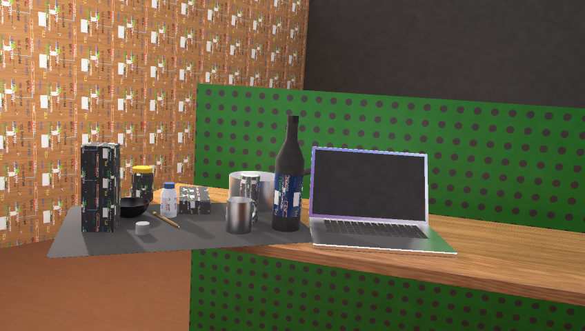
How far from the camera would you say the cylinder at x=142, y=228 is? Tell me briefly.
101.4 cm from the camera.
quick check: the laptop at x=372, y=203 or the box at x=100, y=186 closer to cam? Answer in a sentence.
The closer one is the box.
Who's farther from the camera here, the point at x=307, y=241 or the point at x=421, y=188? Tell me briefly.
Probably the point at x=421, y=188.
